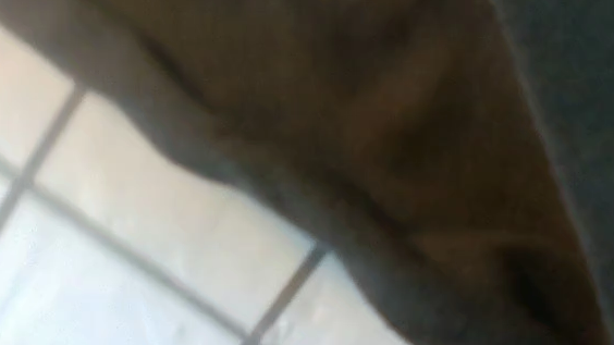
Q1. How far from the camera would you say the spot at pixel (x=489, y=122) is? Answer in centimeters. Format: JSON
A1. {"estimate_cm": 15.2}

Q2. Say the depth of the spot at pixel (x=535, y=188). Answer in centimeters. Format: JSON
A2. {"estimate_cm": 15.2}

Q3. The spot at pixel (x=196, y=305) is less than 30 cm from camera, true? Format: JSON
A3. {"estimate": true}

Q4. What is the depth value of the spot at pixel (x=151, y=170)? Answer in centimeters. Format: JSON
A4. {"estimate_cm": 16.4}

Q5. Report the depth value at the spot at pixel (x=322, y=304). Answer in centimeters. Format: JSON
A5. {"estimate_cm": 16.4}

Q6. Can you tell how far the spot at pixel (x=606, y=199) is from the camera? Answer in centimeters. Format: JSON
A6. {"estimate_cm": 14.8}

